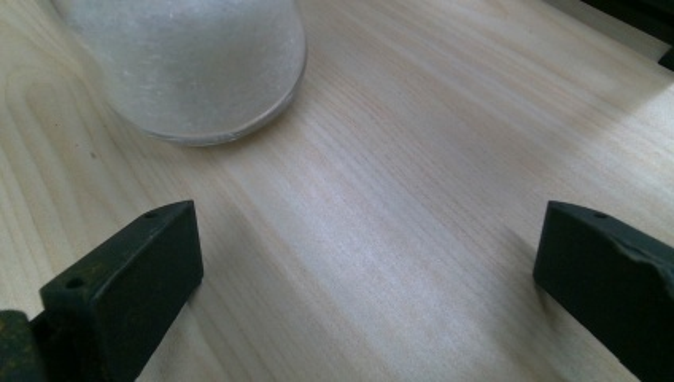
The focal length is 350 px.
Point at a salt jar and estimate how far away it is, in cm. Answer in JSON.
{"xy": [199, 59], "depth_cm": 11.5}
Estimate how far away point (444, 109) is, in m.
0.167
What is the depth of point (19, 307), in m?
0.111
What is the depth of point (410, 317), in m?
0.123
